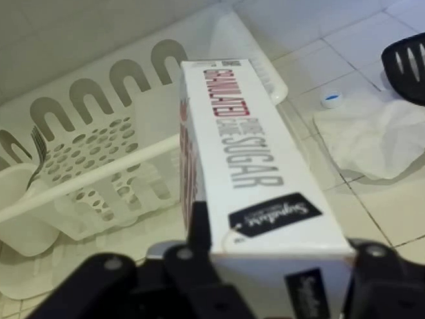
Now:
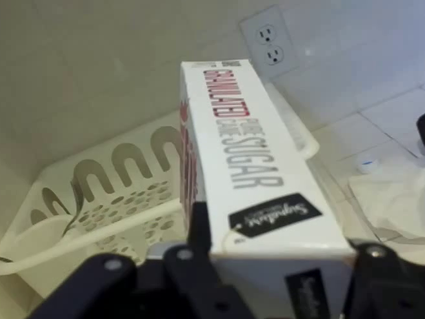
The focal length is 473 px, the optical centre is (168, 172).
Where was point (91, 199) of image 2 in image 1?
[51, 138]
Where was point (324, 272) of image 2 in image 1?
moved
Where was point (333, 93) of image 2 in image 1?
[297, 19]
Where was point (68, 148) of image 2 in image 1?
[21, 85]
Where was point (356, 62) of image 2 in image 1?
out of view
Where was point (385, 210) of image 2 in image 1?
[350, 149]
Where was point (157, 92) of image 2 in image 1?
[113, 21]
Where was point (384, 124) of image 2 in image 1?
[347, 52]
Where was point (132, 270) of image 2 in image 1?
on the gripper
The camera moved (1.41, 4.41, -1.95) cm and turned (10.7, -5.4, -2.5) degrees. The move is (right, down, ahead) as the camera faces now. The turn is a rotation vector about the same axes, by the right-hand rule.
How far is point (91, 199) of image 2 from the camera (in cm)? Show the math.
Match in image 1: (51, 138)
Lens distortion: small
Without the rotation = (51, 138) rotated by (-10.7, 5.4, 2.5) degrees = (97, 222)
Disparity in y = 222 - 199 = 23 px
Pixels from centre = 222 - 172 = 50 px
Depth = (focal length × move down - pixels from centre × move ahead) / disparity = (473 × 4.41 - 50 × (-1.95)) / 23 = (2085.93 - (-97.5)) / 23 = 2183.43 / 23 = 94.9 cm
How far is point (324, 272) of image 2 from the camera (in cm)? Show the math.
Match in image 1: it moved, so can't triangulate
Depth by eye ≈ 12.7 cm
